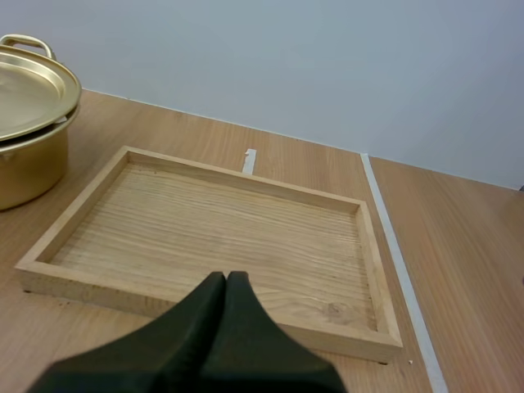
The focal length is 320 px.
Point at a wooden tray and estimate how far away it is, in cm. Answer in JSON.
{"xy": [159, 221], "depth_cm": 27.7}
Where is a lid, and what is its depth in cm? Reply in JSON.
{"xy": [41, 90], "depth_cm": 28.0}
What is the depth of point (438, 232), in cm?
36.6
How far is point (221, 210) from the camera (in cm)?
30.4
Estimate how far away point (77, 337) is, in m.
0.199
